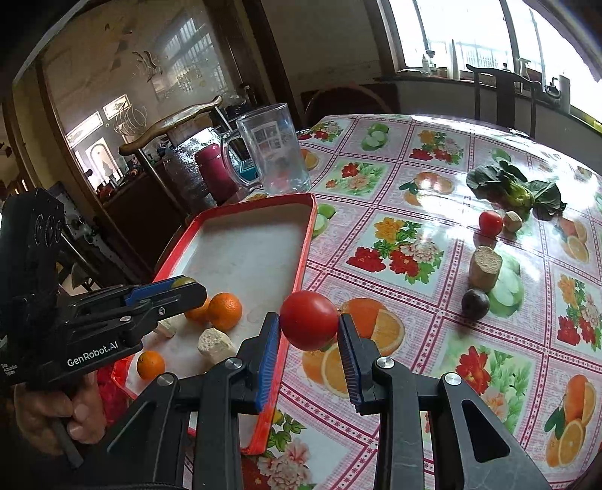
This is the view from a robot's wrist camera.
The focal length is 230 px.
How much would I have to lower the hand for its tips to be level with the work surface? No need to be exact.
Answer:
0.07m
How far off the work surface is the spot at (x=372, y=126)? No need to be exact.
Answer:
0.05m
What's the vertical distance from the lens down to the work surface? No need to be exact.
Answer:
0.18m
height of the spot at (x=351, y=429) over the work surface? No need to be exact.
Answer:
0.00m
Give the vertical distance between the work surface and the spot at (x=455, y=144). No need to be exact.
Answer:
0.03m
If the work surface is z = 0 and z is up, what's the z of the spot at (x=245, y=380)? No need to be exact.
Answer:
0.11m
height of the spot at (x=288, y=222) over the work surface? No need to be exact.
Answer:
0.00m
